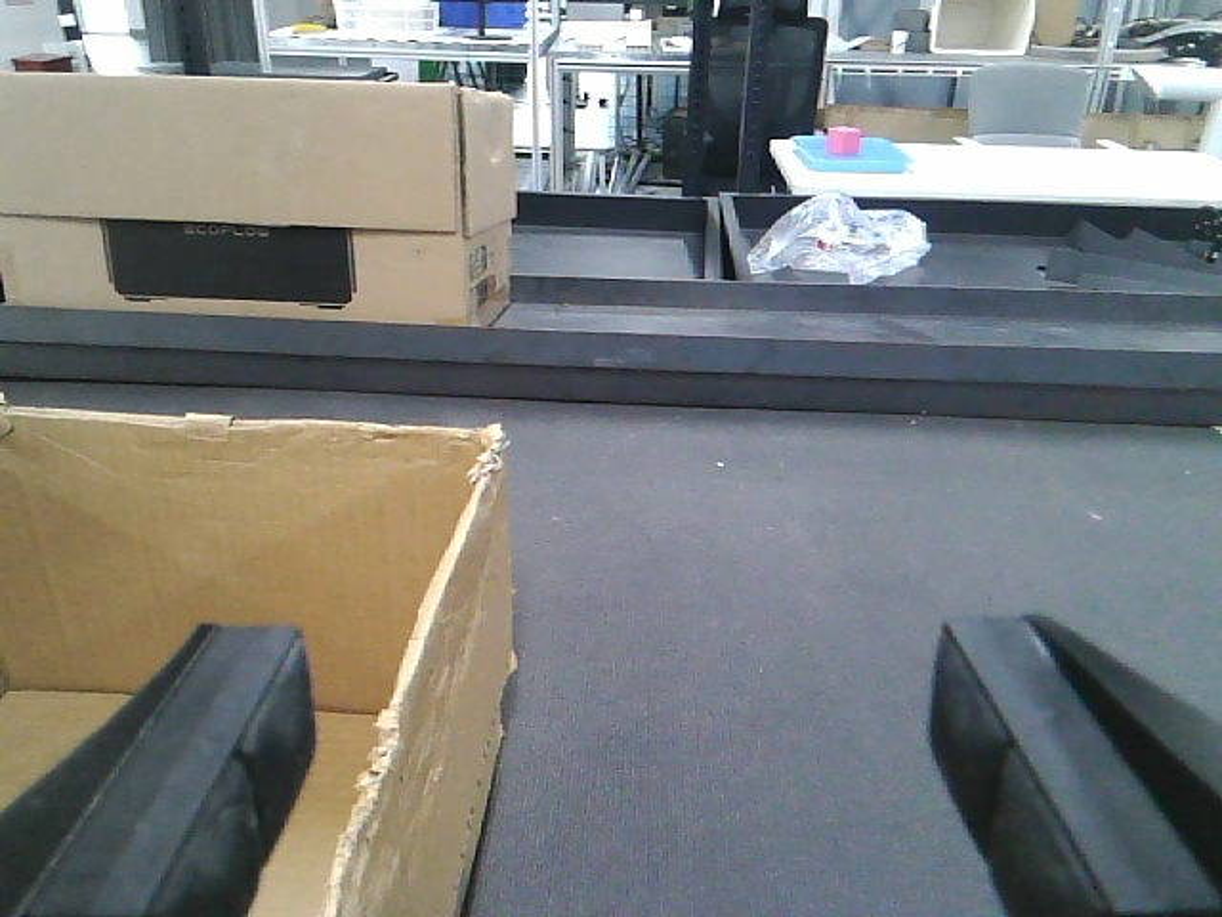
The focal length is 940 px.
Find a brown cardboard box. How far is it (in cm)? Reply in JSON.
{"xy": [401, 167], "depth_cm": 85.1}
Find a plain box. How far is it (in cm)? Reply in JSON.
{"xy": [149, 526], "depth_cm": 48.8}
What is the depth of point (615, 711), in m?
0.551
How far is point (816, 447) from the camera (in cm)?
84.5
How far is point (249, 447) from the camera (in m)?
0.468
